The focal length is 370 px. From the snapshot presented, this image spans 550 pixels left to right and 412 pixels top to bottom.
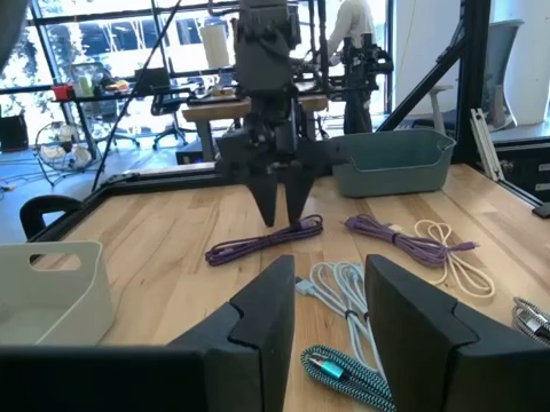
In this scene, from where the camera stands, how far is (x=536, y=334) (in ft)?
0.93

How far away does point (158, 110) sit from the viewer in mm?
4430

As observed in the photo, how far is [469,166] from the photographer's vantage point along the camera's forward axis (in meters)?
0.71

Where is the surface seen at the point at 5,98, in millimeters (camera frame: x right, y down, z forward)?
(-3307, -1315, 4745)

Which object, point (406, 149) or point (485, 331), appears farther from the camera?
point (406, 149)

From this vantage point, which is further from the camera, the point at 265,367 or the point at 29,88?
the point at 29,88

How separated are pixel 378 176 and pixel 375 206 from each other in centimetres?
5.3

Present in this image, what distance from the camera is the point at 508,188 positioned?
59.3cm

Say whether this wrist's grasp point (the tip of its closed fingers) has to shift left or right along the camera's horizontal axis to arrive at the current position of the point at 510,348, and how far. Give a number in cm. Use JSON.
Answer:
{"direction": "right", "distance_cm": 2.0}

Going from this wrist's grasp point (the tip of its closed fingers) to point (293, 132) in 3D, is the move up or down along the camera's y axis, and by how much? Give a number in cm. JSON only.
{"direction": "up", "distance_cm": 10.5}

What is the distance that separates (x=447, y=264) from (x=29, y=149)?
228.49 inches

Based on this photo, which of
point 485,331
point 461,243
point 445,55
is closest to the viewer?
point 485,331

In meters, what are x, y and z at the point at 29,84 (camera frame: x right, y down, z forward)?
(-2.907, -1.446, 4.565)

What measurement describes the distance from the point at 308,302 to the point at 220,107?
1787 mm

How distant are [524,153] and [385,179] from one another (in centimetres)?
34.0

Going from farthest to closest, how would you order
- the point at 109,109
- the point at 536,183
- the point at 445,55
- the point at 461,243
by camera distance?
the point at 109,109
the point at 536,183
the point at 445,55
the point at 461,243

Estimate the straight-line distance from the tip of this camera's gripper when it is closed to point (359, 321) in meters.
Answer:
0.25

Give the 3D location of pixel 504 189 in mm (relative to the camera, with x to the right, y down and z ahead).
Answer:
(382, -28, 590)

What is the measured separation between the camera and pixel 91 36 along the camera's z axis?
4.37 metres

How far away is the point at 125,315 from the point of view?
0.40 meters

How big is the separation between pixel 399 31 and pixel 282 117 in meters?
3.76

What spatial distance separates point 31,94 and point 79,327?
5.34m

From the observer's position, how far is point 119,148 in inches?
191.31

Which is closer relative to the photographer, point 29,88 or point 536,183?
point 536,183

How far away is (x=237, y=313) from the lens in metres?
0.07

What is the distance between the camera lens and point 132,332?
37.1 centimetres

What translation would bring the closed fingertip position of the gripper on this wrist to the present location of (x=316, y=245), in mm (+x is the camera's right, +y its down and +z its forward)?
(39, 32, 383)
